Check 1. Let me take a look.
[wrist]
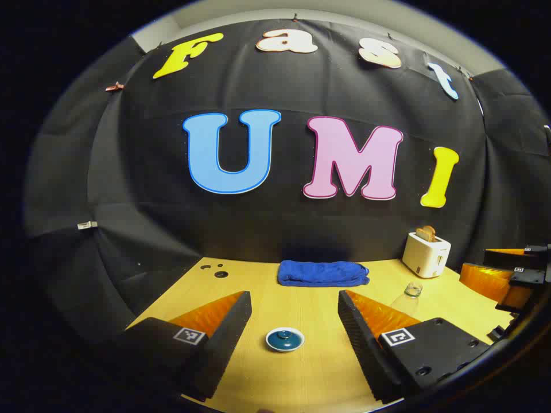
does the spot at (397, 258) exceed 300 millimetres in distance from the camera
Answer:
Yes
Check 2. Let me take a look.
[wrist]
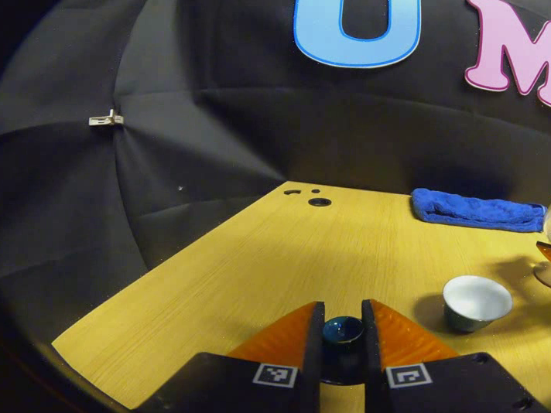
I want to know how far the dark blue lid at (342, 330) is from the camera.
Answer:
~107 millimetres
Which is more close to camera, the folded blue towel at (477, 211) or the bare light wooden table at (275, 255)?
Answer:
The bare light wooden table
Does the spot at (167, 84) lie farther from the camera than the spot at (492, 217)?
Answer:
Yes
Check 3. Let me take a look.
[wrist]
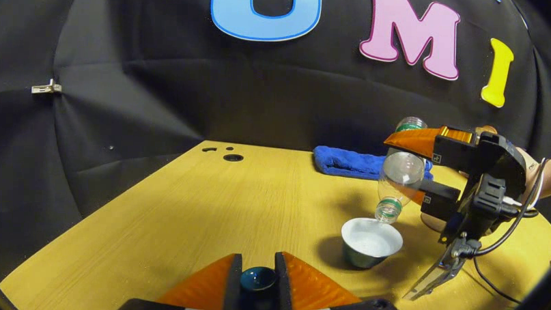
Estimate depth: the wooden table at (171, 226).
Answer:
~263 millimetres
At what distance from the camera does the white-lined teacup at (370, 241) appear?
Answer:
~233 millimetres
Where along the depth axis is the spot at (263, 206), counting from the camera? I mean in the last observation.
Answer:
~355 millimetres
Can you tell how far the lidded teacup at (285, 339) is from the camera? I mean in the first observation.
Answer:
~290 millimetres
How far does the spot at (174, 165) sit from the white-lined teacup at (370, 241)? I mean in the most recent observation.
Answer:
~455 millimetres
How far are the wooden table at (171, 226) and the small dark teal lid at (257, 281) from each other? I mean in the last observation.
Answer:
~215 millimetres
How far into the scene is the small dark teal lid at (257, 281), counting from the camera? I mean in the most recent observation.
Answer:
~99 millimetres
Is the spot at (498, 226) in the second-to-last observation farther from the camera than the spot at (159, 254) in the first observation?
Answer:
No
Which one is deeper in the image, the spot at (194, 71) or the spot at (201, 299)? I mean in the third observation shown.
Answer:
The spot at (194, 71)
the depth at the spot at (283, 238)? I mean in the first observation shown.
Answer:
~669 millimetres
